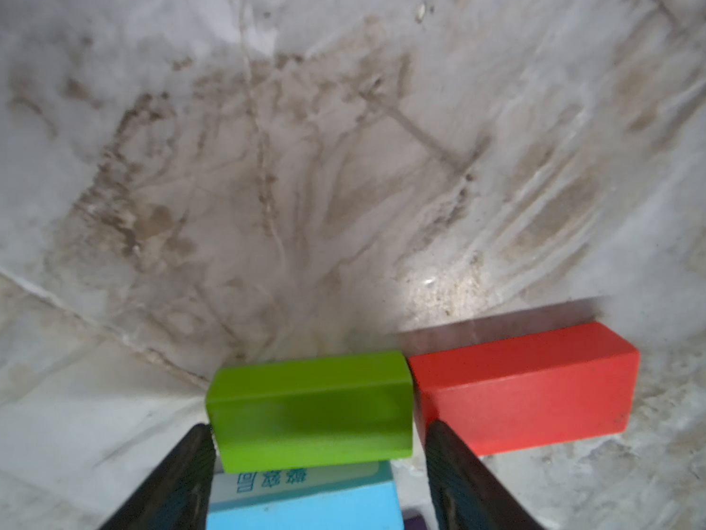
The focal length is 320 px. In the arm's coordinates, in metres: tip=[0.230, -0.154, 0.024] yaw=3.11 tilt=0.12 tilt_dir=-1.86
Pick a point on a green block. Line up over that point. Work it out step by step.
Green block: at (309, 404)
Where the gripper would land: (319, 436)
Gap right in the picture ≈ -0.002 m
Gap up in the picture ≈ 0.011 m
Picture right, in the arm's axes = (cos(yaw), sin(yaw)) = (cos(3.11), sin(3.11)) = (-1.000, 0.032)
Picture up, in the arm's axes = (-sin(yaw), cos(yaw)) = (-0.032, -1.000)
Move = gap right × picture right + gap up × picture up = -0.002 × (-1.000, 0.032) + 0.011 × (-0.032, -1.000) = (0.002, -0.011) m
New position = tip + move = (0.230, -0.154) + (0.002, -0.011) = (0.232, -0.165) m
Distance to move = √(0.002² + (-0.011)²) = 0.011 m
Lined up before moving (within 0.02 m)? 0.011 < 0.02, so yes
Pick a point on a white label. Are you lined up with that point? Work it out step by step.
White label: at (304, 481)
Where the gripper would land: (319, 436)
Gap right in the picture ≈ -0.005 m
Gap up in the picture ≈ -0.025 m
Picture right, in the arm's axes = (cos(yaw), sin(yaw)) = (cos(3.11), sin(3.11)) = (-1.000, 0.032)
Picture up, in the arm's axes = (-sin(yaw), cos(yaw)) = (-0.032, -1.000)
Move = gap right × picture right + gap up × picture up = -0.005 × (-1.000, 0.032) + (-0.025) × (-0.032, -1.000) = (0.006, 0.025) m
New position = tip + move = (0.230, -0.154) + (0.006, 0.025) = (0.236, -0.129) m
Distance to move = √(0.006² + 0.025²) = 0.026 m
Lined up (within 0.02 m)? 0.026 ≥ 0.02, so no
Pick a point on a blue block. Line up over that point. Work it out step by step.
Blue block: at (304, 510)
Where the gripper would land: (319, 436)
Gap right in the picture ≈ -0.005 m
Gap up in the picture ≈ -0.033 m
Picture right, in the arm's axes = (cos(yaw), sin(yaw)) = (cos(3.11), sin(3.11)) = (-1.000, 0.032)
Picture up, in the arm's axes = (-sin(yaw), cos(yaw)) = (-0.032, -1.000)
Move = gap right × picture right + gap up × picture up = -0.005 × (-1.000, 0.032) + (-0.033) × (-0.032, -1.000) = (0.006, 0.033) m
New position = tip + move = (0.230, -0.154) + (0.006, 0.033) = (0.236, -0.121) m
Distance to move = √(0.006² + 0.033²) = 0.034 m
Lined up before moving (within 0.02 m)? 0.034 ≥ 0.02, so no
